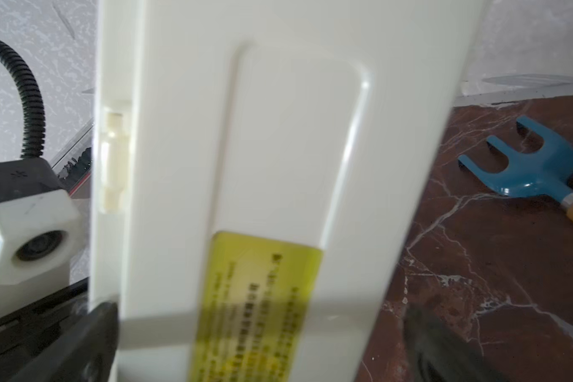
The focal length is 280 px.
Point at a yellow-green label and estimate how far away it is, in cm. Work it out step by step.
Pixel: (262, 272)
Edge pixels: (200, 316), (300, 334)
Span in the image = √((300 - 200)² + (334 - 316)²) = 102 px
Physical span ≈ 3.0 cm
Distance = focal length · physical span / span in the image = 280 · 3.0 / 102 = 8.2 cm
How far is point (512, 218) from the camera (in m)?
0.27
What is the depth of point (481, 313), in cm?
24.0
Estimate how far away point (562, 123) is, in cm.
28.6
